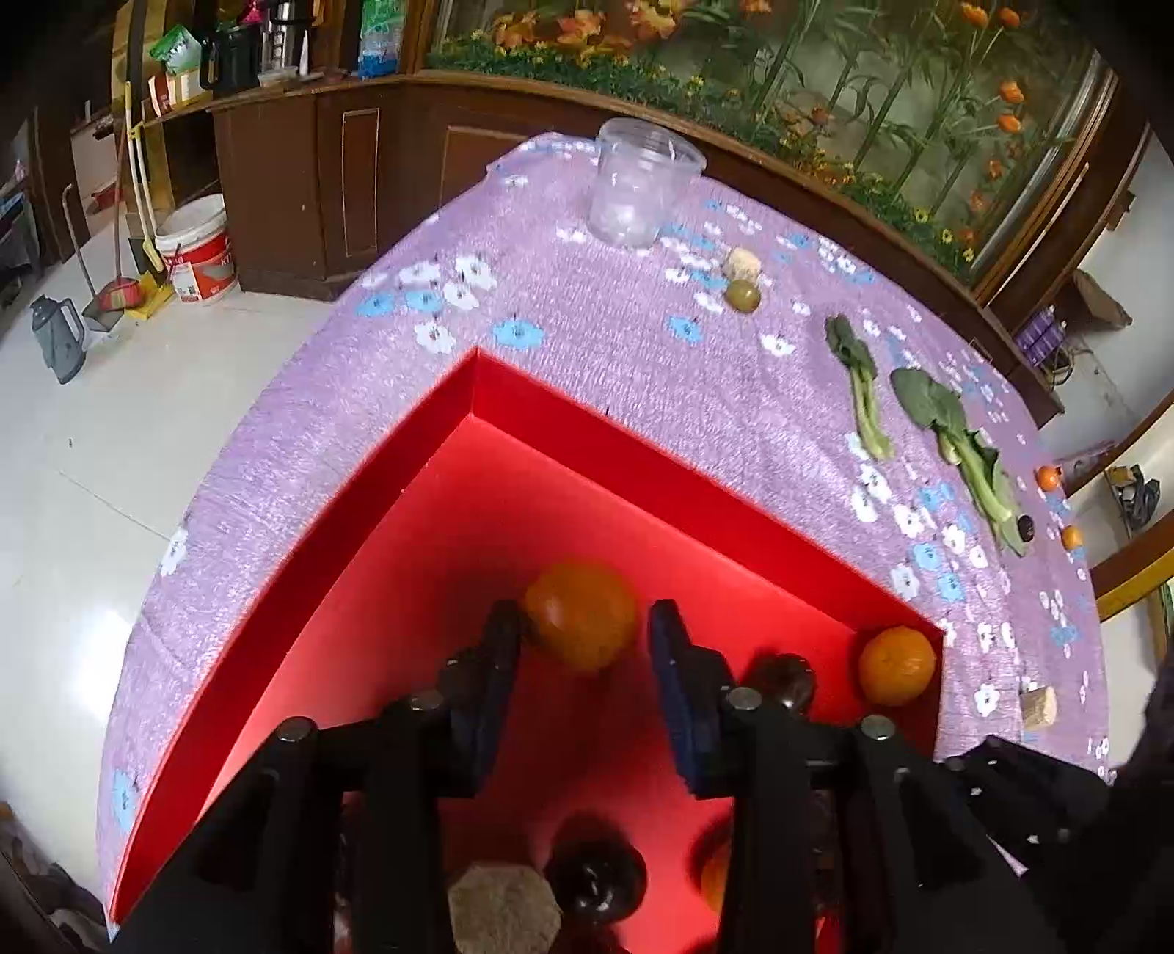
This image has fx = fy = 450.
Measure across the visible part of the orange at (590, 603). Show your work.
Actual span: about 2.8 cm
Opposite edges: (545, 650), (620, 574)
Span in pixels = sqrt((620 - 545)^2 + (650 - 574)^2) = 107 px
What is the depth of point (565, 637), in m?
0.10
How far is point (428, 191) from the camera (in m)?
1.02
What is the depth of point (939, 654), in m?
0.14
